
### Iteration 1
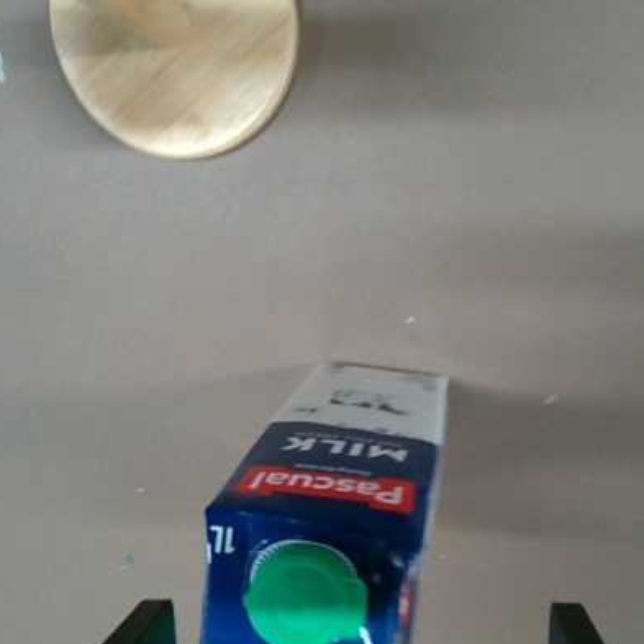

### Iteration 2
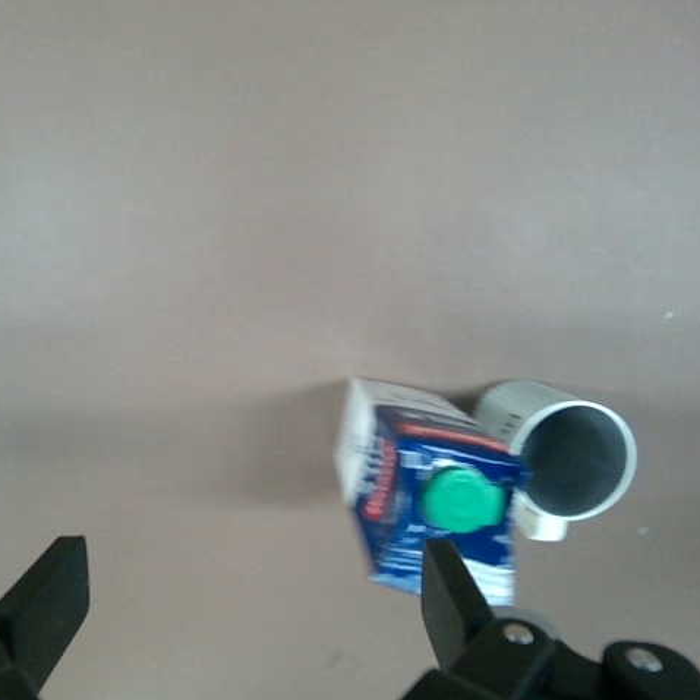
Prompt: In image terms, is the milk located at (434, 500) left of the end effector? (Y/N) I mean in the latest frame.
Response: N

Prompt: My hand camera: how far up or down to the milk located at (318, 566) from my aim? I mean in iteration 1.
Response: up by 1.2 cm

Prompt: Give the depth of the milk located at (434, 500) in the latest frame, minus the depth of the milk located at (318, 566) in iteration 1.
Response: 8.2 cm

